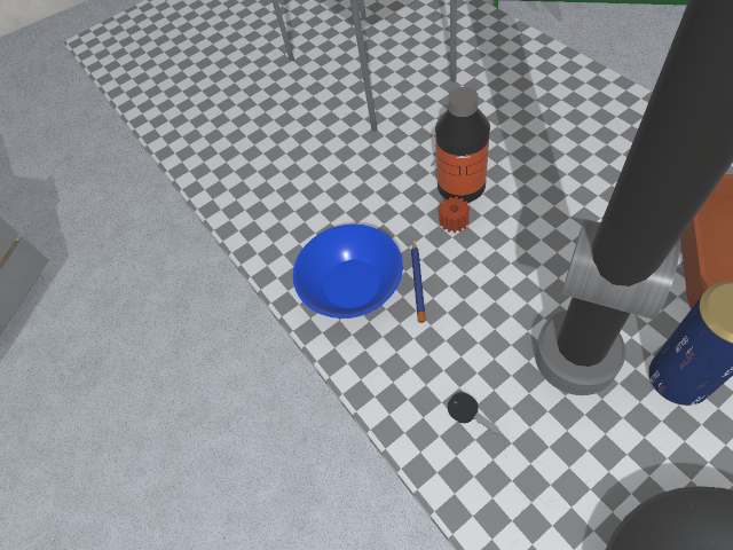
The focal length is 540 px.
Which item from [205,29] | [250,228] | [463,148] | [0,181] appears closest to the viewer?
[463,148]

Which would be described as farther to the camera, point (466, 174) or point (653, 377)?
point (466, 174)

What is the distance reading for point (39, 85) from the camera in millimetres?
2189

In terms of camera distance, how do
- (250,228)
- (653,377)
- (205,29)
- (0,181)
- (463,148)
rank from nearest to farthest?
(653,377), (463,148), (250,228), (205,29), (0,181)

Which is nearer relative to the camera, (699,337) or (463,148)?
(699,337)

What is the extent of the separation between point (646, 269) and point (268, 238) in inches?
17.03

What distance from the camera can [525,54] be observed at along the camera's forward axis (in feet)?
2.536

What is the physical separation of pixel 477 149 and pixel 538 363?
23.0 centimetres

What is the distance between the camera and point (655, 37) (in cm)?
185.3

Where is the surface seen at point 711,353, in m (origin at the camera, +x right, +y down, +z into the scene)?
(0.257, 0.058, 0.406)

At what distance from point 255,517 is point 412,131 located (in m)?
0.918

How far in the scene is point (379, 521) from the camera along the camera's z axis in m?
1.160

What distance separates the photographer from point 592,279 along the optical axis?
372 millimetres

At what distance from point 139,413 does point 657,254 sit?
52.45 inches

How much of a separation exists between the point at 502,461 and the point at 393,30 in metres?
0.657

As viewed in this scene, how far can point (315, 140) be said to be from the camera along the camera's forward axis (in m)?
0.737

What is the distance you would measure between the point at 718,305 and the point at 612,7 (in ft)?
6.438

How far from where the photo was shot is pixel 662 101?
22.7cm

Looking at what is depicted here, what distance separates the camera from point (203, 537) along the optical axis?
1.190 meters

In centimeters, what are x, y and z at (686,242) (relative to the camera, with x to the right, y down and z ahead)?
(33.1, -3.4, 56.3)

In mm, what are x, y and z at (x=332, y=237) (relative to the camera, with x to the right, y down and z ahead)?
(-38, -42, 613)

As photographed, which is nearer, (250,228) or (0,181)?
(250,228)

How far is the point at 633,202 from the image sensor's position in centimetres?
28.5
